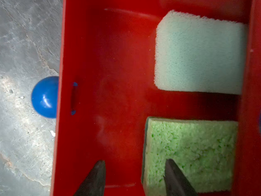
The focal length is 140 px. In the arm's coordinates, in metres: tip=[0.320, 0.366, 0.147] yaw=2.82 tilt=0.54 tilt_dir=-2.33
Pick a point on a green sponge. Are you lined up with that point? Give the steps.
Green sponge: at (198, 145)
Spot straight below the gripper: (122, 137)
Offset right in the image ≈ 0.077 m
Offset up in the image ≈ -0.005 m
Image right, in the arm's axes = (cos(yaw), sin(yaw)) = (cos(2.82), sin(2.82)) = (-0.949, 0.316)
Image up, in the arm's axes = (-sin(yaw), cos(yaw)) = (-0.316, -0.949)
Move = offset right × image right + offset up × image up = 0.077 × (-0.949, 0.316) + (-0.005) × (-0.316, -0.949) = (-0.071, 0.029) m
New position = tip + move = (0.320, 0.366) + (-0.071, 0.029) = (0.249, 0.395) m
Length of the move = √((-0.071)² + 0.029²) = 0.077 m
Lined up (within 0.02 m)? 0.077 ≥ 0.02, so no
